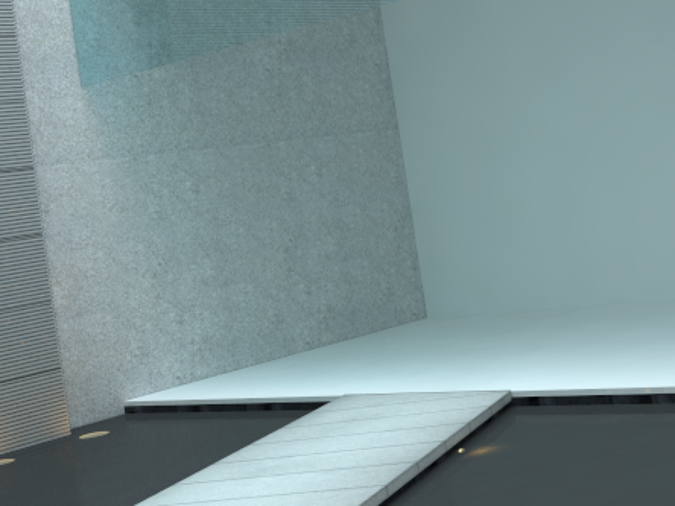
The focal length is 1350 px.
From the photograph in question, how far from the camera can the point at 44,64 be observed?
265 inches

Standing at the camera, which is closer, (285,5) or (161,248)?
(285,5)

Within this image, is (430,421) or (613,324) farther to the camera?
(613,324)

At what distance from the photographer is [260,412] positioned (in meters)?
6.17

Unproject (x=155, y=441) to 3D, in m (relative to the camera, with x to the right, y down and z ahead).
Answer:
(-0.75, 0.78, 5.88)

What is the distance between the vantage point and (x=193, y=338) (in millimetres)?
7258

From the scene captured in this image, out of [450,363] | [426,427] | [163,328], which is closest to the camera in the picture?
[426,427]

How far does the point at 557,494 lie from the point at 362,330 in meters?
4.44

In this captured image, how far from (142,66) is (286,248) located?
1.64 metres

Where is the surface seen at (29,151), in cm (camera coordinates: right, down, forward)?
(-142, -48, 642)

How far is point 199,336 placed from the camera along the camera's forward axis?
7289mm

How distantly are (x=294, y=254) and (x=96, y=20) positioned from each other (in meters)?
1.84

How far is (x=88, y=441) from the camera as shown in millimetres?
6207

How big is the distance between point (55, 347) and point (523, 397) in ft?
7.84

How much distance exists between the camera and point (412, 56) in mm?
8337

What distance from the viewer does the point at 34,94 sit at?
6.69 m

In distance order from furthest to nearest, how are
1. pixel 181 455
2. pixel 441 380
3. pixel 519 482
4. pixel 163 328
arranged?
pixel 163 328 > pixel 441 380 > pixel 181 455 > pixel 519 482

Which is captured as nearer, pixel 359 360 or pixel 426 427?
pixel 426 427

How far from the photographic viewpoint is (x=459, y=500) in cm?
385

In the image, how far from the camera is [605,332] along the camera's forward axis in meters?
6.42

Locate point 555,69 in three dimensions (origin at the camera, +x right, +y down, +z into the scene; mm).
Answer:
(1243, -1046, 7590)

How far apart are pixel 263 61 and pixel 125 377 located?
6.47 feet

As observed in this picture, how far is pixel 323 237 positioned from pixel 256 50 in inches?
45.6
